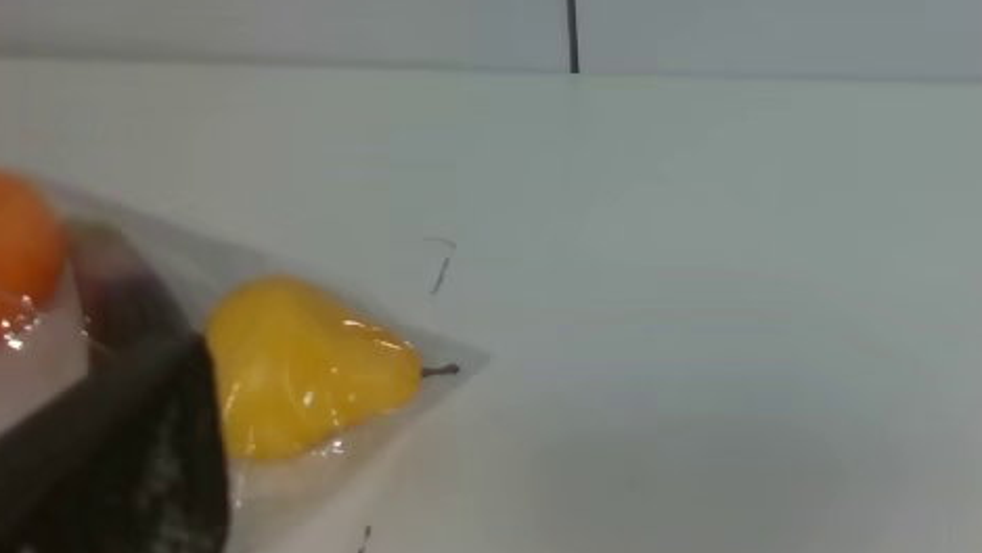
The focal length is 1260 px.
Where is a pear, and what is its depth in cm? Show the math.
Location: (306, 367)
Endpoints: (280, 274), (349, 427)
Size in the image = sqrt((349 - 280)**2 + (427 - 274)**2) = 168 px
Physical size ~ 7.1 cm
Depth = focal length * physical size / size in the image = 1260 * 7.1 / 168 = 53.2 cm
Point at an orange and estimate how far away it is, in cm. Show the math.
Location: (26, 241)
Endpoints: (26, 181), (26, 325)
Size in the image = 325 - 181 = 144 px
Physical size ~ 6.9 cm
Depth = focal length * physical size / size in the image = 1260 * 6.9 / 144 = 60.4 cm
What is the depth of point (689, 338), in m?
0.578
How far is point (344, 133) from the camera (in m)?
0.723
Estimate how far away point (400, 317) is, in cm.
59.6
